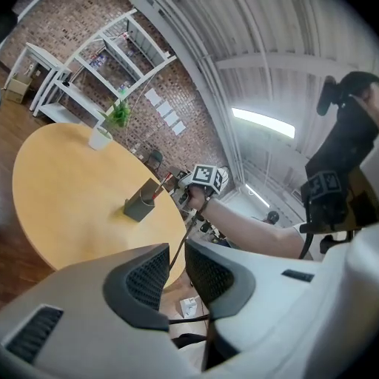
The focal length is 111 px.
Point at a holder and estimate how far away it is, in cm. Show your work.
Pixel: (140, 206)
Edges: (135, 193), (152, 209)
Size in pixels = √((152 - 135)² + (209 - 193)²) = 23 px
Physical size ≈ 9.1 cm
Depth = focal length · physical size / size in pixels = 111 · 9.1 / 23 = 43.9 cm
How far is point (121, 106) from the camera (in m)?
0.430
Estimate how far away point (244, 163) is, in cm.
340.8
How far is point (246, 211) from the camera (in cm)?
410.4
